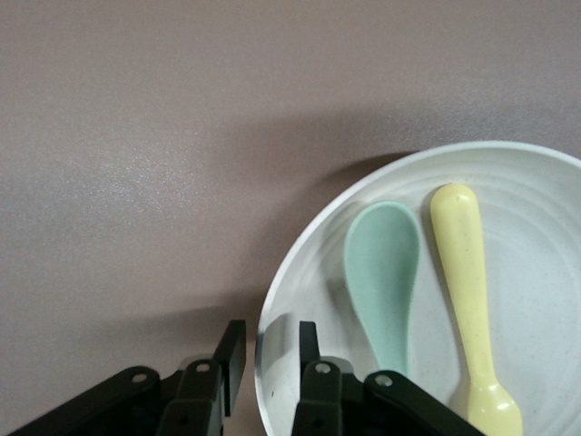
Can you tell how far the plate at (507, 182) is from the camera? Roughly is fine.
About 0.16 m.
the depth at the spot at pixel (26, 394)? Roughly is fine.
About 0.18 m.
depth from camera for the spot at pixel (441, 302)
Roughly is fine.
About 0.17 m.
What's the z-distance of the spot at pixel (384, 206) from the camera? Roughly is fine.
About 0.16 m.
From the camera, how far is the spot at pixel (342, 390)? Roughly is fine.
About 0.11 m.
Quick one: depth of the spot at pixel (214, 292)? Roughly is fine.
About 0.17 m.
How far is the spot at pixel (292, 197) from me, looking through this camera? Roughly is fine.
About 0.17 m.
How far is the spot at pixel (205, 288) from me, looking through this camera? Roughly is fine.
About 0.17 m.
